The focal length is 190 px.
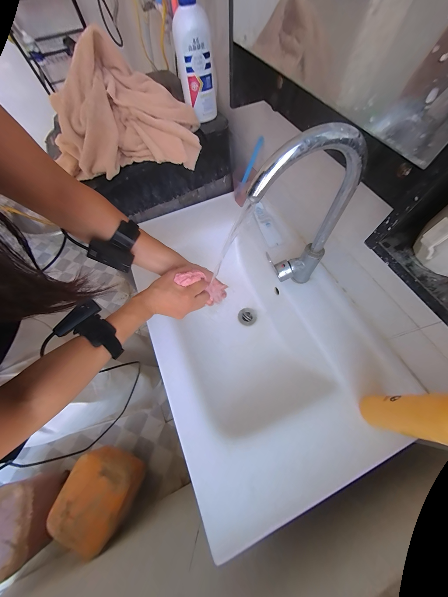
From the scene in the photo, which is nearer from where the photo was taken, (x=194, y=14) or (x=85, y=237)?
(x=85, y=237)

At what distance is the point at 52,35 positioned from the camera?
1.360 metres

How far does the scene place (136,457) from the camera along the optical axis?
0.936 meters

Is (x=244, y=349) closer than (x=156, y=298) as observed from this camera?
No

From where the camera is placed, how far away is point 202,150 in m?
0.567

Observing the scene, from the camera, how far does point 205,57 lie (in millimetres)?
455

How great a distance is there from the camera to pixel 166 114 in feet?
1.576

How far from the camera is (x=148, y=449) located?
1.002 metres

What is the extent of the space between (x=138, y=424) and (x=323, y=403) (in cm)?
104.5

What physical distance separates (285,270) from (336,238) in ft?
0.433

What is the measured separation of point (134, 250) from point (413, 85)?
1.330 feet

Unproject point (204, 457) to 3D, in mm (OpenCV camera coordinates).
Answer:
(-36, 304, 372)

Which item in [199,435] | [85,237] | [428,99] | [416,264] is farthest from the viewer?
[199,435]

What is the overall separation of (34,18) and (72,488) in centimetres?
271.4

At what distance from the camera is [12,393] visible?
0.736 ft

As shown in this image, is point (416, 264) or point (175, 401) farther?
point (175, 401)

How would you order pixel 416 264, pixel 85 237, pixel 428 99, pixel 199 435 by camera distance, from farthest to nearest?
1. pixel 199 435
2. pixel 85 237
3. pixel 416 264
4. pixel 428 99

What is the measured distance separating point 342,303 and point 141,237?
488 mm

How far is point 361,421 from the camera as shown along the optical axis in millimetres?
387

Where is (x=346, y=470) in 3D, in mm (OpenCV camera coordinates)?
(224, 314, 355)

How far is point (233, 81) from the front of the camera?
1.355ft

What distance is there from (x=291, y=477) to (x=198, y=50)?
91.8 centimetres

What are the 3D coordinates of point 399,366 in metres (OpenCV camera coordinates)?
(0.358, 0.139, 0.397)
